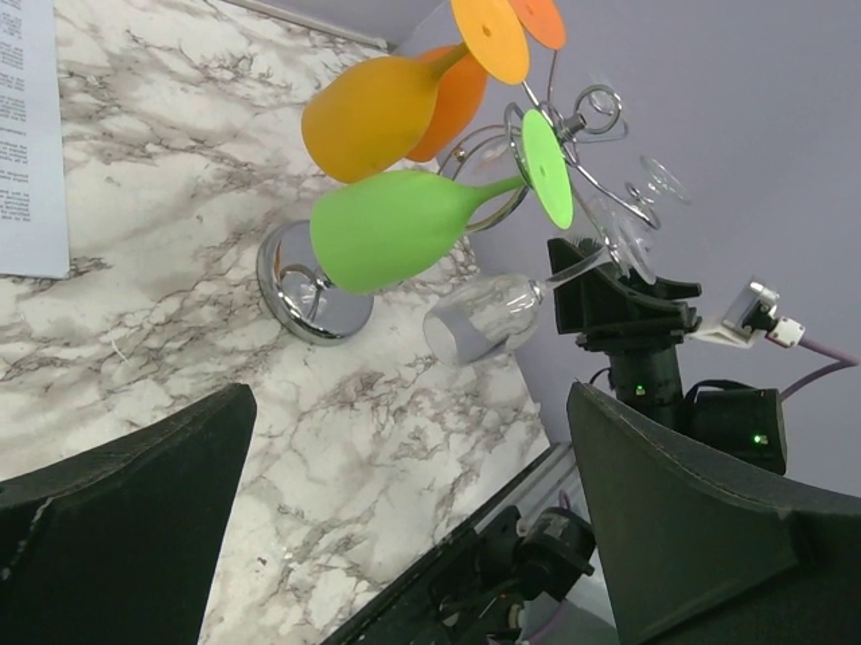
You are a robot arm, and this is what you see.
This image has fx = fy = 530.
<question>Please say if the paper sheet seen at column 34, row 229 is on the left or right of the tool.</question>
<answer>left</answer>
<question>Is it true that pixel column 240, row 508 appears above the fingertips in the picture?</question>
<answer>no</answer>
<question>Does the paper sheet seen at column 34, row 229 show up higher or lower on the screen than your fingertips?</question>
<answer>higher</answer>
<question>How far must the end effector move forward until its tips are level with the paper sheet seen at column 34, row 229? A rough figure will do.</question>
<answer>about 24 cm</answer>
